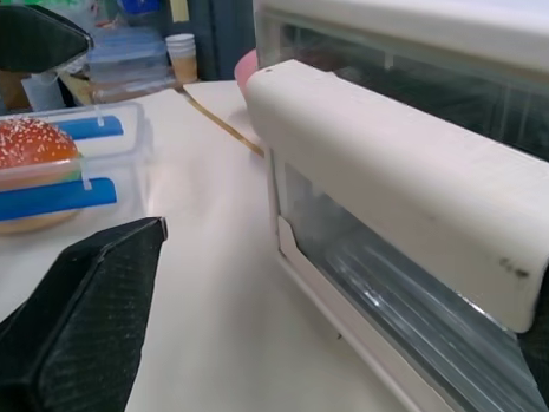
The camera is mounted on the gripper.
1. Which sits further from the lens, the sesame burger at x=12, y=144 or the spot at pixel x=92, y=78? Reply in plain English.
The spot at pixel x=92, y=78 is further.
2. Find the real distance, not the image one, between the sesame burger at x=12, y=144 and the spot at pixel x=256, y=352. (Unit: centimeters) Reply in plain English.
Approximately 25.0 cm.
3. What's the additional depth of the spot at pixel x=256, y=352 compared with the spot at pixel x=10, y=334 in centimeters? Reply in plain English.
The spot at pixel x=256, y=352 is 19.4 cm farther back.
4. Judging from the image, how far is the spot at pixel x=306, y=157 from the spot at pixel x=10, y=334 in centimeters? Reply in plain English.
10.1 cm
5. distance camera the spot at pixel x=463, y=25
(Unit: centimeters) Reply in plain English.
It's about 12.7 cm away.
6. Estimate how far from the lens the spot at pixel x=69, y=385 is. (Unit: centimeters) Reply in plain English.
6.4 cm from the camera.
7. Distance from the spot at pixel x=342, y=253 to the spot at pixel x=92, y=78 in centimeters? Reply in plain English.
Roughly 90.9 cm.
